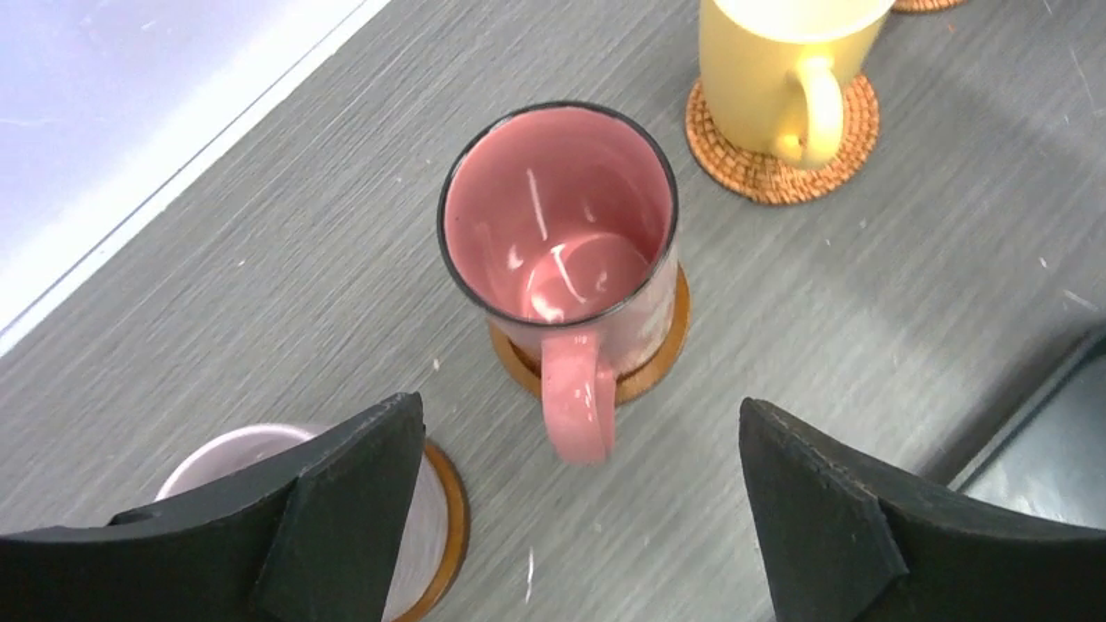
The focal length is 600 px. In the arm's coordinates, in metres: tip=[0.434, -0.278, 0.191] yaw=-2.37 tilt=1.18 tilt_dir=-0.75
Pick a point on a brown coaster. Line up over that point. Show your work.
Brown coaster: pixel (756, 174)
Going straight down, the gripper lands at: (605, 442)
Gap right in the picture ≈ 0.075 m
Gap up in the picture ≈ 0.159 m
Picture right, in the arm's axes = (cos(yaw), sin(yaw)) = (cos(-2.37), sin(-2.37)) = (-0.717, -0.697)
Picture up, in the arm's axes = (-sin(yaw), cos(yaw)) = (0.697, -0.717)
Move = gap right × picture right + gap up × picture up = 0.075 × (-0.717, -0.697) + 0.159 × (0.697, -0.717) = (0.057, -0.166) m
Target = tip + move = (0.434, -0.278) + (0.057, -0.166) = (0.491, -0.444) m
Distance to move = √(0.057² + (-0.166)²) = 0.176 m
Lined up before moving (within 0.02 m)? 0.176 ≥ 0.02, so no
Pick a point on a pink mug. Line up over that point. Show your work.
Pink mug: pixel (558, 205)
Going straight down, the gripper lands at: (605, 442)
Gap right in the picture ≈ -0.026 m
Gap up in the picture ≈ 0.116 m
Picture right, in the arm's axes = (cos(yaw), sin(yaw)) = (cos(-2.37), sin(-2.37)) = (-0.717, -0.697)
Picture up, in the arm's axes = (-sin(yaw), cos(yaw)) = (0.697, -0.717)
Move = gap right × picture right + gap up × picture up = -0.026 × (-0.717, -0.697) + 0.116 × (0.697, -0.717) = (0.099, -0.065) m
Target = tip + move = (0.434, -0.278) + (0.099, -0.065) = (0.533, -0.343) m
Distance to move = √(0.099² + (-0.065)²) = 0.118 m
Lined up before moving (within 0.02 m)? 0.118 ≥ 0.02, so no
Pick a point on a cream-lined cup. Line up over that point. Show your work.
Cream-lined cup: pixel (783, 48)
Going straight down, the gripper lands at: (605, 442)
Gap right in the picture ≈ 0.074 m
Gap up in the picture ≈ 0.154 m
Picture right, in the arm's axes = (cos(yaw), sin(yaw)) = (cos(-2.37), sin(-2.37)) = (-0.717, -0.697)
Picture up, in the arm's axes = (-sin(yaw), cos(yaw)) = (0.697, -0.717)
Move = gap right × picture right + gap up × picture up = 0.074 × (-0.717, -0.697) + 0.154 × (0.697, -0.717) = (0.054, -0.162) m
Target = tip + move = (0.434, -0.278) + (0.054, -0.162) = (0.488, -0.440) m
Distance to move = √(0.054² + (-0.162)²) = 0.171 m
Lined up before moving (within 0.02 m)? 0.171 ≥ 0.02, so no
